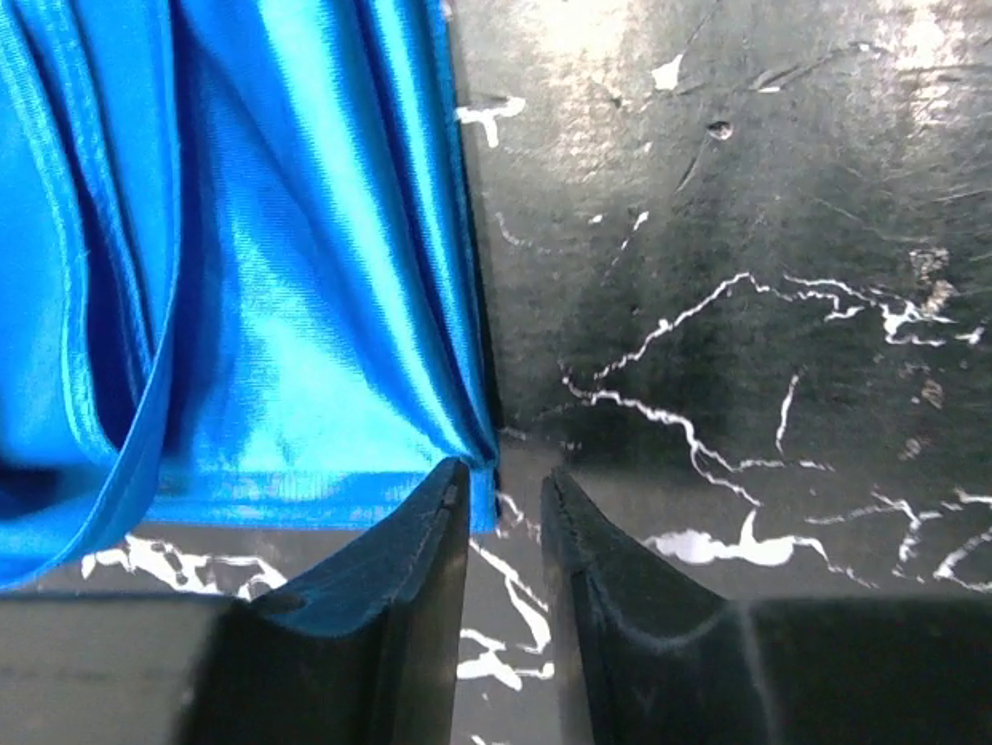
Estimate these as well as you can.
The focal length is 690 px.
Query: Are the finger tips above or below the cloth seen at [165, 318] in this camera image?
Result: Below
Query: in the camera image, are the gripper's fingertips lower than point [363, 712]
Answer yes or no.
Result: No
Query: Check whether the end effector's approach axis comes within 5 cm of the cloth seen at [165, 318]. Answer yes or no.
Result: No
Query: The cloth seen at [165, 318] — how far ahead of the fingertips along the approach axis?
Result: Roughly 3.1 cm
